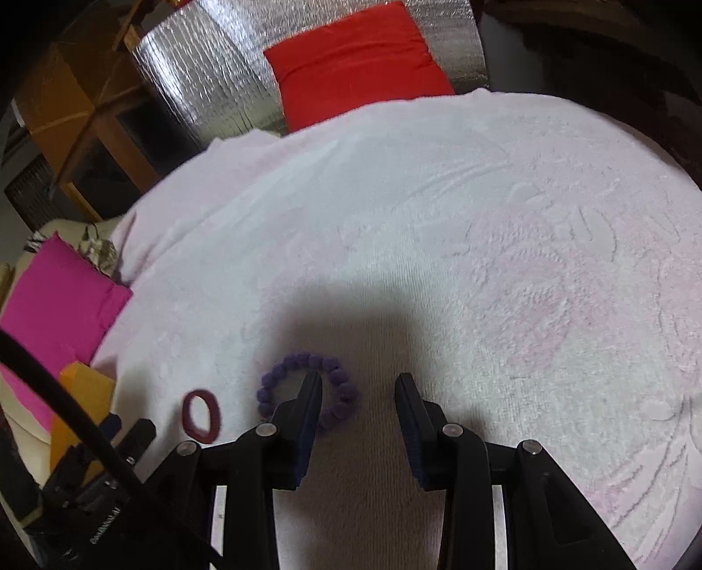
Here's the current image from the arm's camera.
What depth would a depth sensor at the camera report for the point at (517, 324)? About 12.2 cm.
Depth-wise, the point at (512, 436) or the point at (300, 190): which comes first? The point at (512, 436), I think.
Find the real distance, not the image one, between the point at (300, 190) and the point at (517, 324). I get 26.1 cm.
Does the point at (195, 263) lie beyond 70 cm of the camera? no
